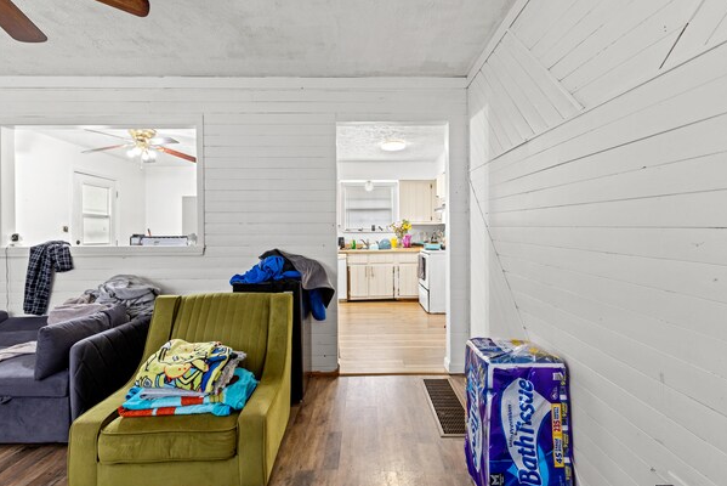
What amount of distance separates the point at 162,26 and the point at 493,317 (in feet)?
9.99

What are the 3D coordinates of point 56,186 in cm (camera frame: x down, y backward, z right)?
(-74, -505, -401)

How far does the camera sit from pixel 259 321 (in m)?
2.46

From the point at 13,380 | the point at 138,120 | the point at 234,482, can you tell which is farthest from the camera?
the point at 138,120

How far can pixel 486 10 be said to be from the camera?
239 cm

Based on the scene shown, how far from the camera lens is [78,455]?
181 centimetres

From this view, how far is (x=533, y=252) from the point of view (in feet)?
6.76

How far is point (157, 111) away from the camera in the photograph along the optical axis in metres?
3.40

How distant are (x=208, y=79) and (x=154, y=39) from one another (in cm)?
64

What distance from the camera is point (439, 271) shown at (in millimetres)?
5637

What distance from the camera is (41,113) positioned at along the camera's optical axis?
11.0 ft

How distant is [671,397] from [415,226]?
20.0 ft

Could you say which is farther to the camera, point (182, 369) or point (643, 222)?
point (182, 369)

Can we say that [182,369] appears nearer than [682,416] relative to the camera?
No

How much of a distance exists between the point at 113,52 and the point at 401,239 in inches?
199

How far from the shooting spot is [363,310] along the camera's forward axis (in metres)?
5.93

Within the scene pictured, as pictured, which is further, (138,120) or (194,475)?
(138,120)

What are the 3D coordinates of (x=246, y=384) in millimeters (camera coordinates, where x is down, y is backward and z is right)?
(748, -2055, -618)

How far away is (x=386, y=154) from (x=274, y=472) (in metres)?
5.38

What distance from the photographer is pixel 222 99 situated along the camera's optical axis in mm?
3408

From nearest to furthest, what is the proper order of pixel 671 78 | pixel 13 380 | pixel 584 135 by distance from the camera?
pixel 671 78 → pixel 584 135 → pixel 13 380

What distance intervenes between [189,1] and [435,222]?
17.7 ft

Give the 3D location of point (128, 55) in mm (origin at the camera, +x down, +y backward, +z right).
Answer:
(-1458, -2986, -1829)
